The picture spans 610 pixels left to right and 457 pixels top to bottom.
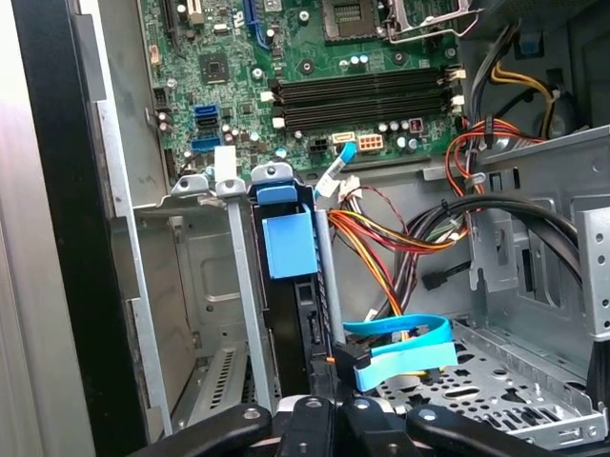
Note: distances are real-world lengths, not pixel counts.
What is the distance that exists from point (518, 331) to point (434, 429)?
0.233 meters

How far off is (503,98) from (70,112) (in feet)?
1.058

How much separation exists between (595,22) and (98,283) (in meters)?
0.393

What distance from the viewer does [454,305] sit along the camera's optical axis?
332 mm

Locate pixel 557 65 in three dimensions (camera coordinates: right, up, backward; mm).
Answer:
(218, 146, -323)

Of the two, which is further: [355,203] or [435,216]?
[355,203]

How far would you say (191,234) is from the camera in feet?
1.009

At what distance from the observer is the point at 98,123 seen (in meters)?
0.141

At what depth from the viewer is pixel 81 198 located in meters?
0.136

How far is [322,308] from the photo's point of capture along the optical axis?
0.169 meters

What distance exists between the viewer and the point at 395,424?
0.332 feet

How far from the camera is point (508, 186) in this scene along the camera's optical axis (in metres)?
0.271

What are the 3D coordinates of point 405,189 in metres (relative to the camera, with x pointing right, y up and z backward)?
(0.085, 0.037, -0.319)

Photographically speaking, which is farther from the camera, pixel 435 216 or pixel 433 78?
pixel 433 78

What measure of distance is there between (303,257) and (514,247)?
19.6 cm

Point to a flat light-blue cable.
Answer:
(400, 347)

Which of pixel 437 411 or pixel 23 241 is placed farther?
pixel 23 241

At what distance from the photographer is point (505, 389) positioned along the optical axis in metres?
0.216
